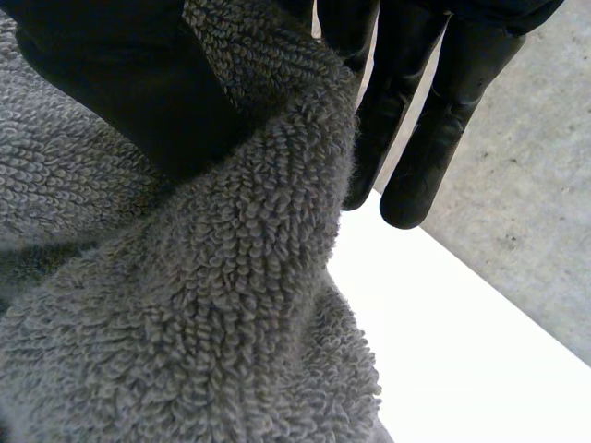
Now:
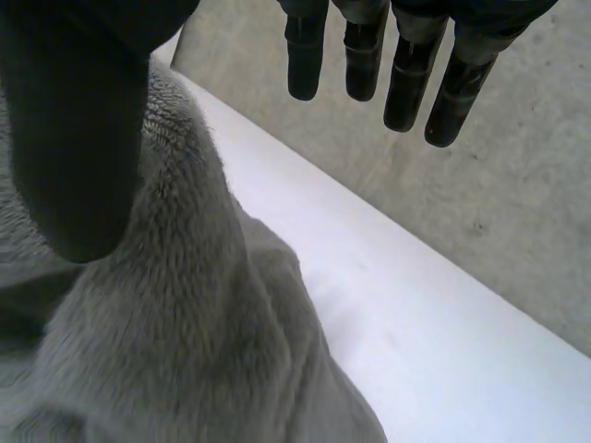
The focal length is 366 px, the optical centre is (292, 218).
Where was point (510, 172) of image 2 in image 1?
[554, 180]
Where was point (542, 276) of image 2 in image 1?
[580, 299]
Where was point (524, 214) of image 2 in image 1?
[566, 229]
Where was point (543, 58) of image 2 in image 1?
out of view
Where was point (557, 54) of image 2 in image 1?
out of view
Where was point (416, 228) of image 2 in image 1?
[440, 234]
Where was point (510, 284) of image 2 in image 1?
[541, 305]
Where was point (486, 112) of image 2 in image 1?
[532, 111]
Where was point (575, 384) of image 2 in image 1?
out of view
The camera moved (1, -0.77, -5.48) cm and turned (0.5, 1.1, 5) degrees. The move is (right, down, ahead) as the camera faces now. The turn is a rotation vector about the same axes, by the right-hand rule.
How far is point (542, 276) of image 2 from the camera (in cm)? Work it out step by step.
In image 1: (580, 299)
Lens distortion: small
Corrected for the turn = (580, 299) rotated by (-0.5, -1.1, -5) degrees = (575, 276)
Disparity in x = 575 - 542 = 33 px
Pixels from centre = 575 - 292 = 283 px
Depth = (focal length × move right - pixels from centre × move ahead) / disparity = (366 × 1 - 283 × (-5.48)) / 33 = (366 - (-1550.84)) / 33 = 1916.84 / 33 = 58.1 cm
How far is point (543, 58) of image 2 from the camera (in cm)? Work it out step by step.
In image 1: out of view, so can't triangulate
Depth ≈ 53.0 cm
